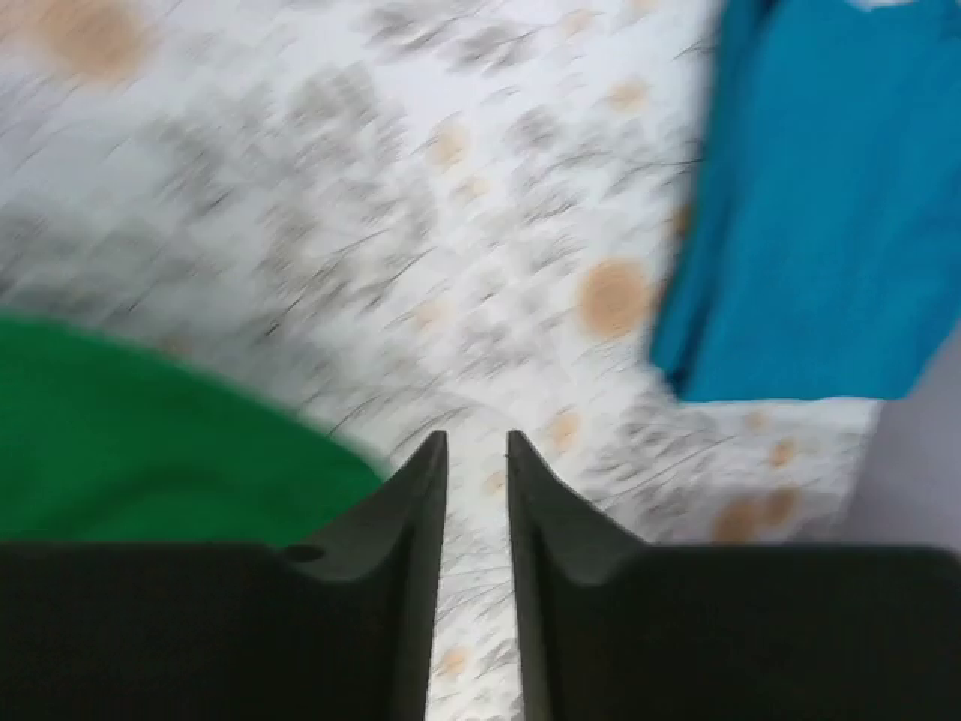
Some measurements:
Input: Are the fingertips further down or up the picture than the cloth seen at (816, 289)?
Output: down
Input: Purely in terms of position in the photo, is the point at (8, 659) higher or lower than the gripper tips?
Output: lower
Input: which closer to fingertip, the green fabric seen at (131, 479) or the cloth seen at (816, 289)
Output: green fabric
